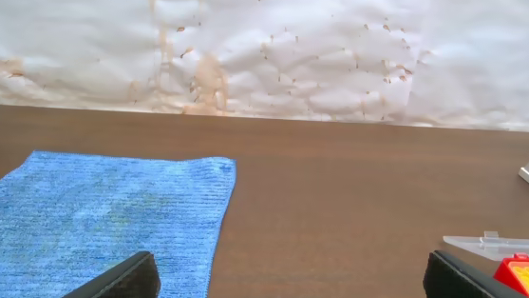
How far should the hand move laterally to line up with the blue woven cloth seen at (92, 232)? 21.4 cm to the left
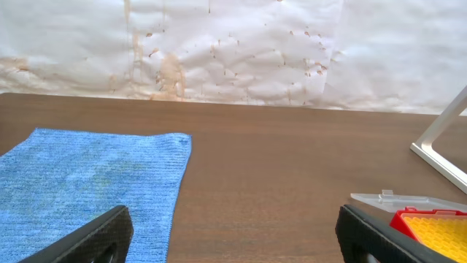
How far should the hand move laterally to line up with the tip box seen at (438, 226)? 20.6 cm to the right
